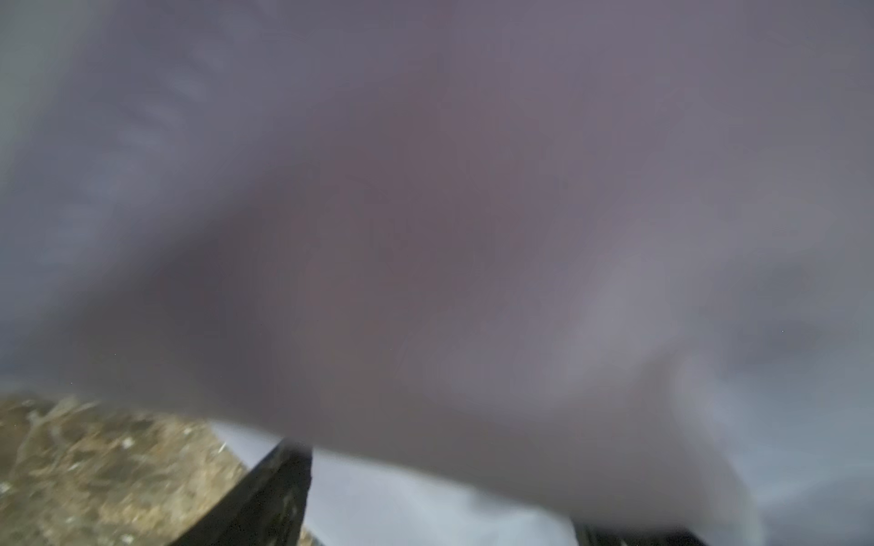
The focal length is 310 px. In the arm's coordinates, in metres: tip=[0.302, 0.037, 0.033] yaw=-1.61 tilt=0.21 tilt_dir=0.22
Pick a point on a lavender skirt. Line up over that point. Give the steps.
Lavender skirt: at (473, 212)
Going straight down, the gripper lands at: (439, 399)
Offset right in the picture ~ 0.010 m
Offset up in the picture ~ 0.065 m
Picture right, in the arm's axes = (cos(yaw), sin(yaw)) = (cos(-1.61), sin(-1.61)) = (-0.039, -0.999)
Picture up, in the arm's axes = (-sin(yaw), cos(yaw)) = (0.999, -0.039)
Move = offset right * picture right + offset up * picture up = 0.010 * (-0.039, -0.999) + 0.065 * (0.999, -0.039) = (0.065, -0.013) m
Goal = tip + move = (0.302, 0.037) + (0.065, -0.013) = (0.367, 0.024) m
Length of the move = sqrt(0.065**2 + (-0.013)**2) = 0.066 m
Already lined up (within 0.02 m)? 0.066 >= 0.02, so no
